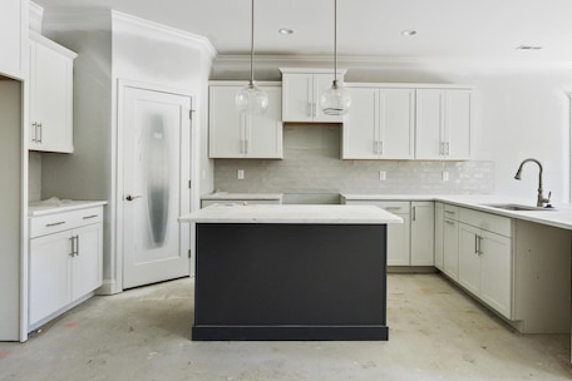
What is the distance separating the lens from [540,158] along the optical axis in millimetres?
4931

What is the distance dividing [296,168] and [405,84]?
5.86 ft

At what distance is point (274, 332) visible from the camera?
8.84 feet

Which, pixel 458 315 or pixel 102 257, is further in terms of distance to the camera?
pixel 102 257

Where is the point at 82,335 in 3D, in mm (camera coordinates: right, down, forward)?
(-1485, 1057, 2882)

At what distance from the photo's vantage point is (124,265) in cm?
384

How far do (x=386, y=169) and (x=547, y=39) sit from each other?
2375 millimetres

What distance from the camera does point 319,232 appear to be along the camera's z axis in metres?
2.67

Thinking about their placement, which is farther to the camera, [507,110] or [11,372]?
[507,110]

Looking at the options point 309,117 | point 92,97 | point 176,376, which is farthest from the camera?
point 309,117

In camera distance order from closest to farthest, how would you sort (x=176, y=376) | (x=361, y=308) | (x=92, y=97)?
(x=176, y=376), (x=361, y=308), (x=92, y=97)

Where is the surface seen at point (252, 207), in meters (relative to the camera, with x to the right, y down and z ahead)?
(-0.26, 0.13, 3.07)

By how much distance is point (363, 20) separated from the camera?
145 inches

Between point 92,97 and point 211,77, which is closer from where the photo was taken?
point 92,97

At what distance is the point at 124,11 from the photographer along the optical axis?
3.63 meters

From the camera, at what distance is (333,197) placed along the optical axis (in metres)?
5.03

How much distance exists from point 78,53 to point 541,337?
15.4 feet

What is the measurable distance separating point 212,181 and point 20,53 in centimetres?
268

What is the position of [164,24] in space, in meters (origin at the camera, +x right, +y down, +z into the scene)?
(-1.24, -1.73, 3.88)

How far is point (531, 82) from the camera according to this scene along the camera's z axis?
491 cm

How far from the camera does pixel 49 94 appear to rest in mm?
3330

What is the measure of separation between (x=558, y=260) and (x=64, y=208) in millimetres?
3861

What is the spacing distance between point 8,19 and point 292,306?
2.71m
